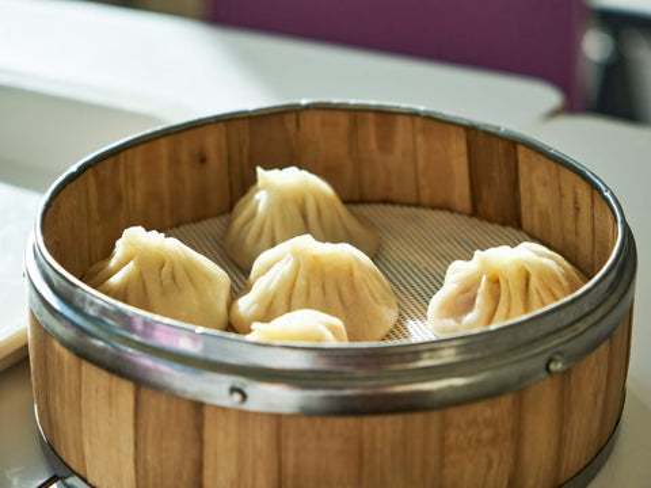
How far from the camera would you say the steamer mesh screen near (396, 252) is in inches? Just the number.
=> 23.0
If I'm looking through this camera, how far away is the point at (271, 374) in inches? Just the number.
=> 16.1
what depth is the metal rim band near (346, 363) at
Measure in inches. Just the number.
=> 16.1
Farther one, the wooden slat near (64, 403) or the steamed bun near (318, 288)?
=> steamed bun
I want to know how far the point at (164, 354) is from the camera. Measure in inches. Just the number.
=> 16.4
How far off is the point at (404, 149) from whoever took this picture in inches? Just the number.
=> 24.1
distance camera the point at (560, 366)
Measure in inches. Just the number.
=> 16.8
